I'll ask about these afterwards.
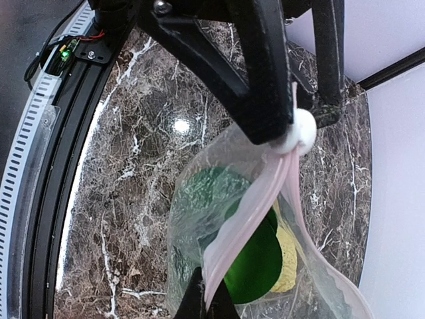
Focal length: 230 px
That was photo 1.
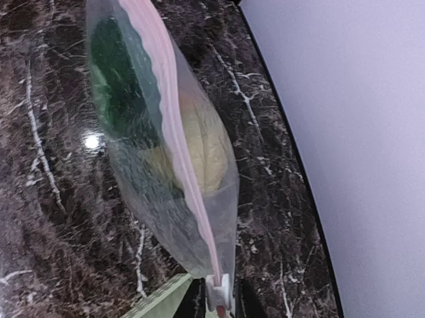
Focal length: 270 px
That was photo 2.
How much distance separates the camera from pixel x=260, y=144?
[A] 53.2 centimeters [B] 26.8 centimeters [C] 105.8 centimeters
[A]
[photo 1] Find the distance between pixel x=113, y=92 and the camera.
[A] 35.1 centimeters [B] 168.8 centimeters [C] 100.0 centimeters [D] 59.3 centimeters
[A]
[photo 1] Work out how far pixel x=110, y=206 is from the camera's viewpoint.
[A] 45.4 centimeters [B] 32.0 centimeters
[B]
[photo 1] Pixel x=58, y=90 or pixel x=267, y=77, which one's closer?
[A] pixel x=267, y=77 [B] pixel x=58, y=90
[A]
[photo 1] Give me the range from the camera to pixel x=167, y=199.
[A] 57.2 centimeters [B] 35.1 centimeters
[B]
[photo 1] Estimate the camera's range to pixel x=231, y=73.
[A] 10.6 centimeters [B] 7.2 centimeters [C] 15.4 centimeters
[B]
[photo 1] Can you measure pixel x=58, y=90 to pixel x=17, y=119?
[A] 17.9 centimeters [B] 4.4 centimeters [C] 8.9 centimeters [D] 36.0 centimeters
[C]
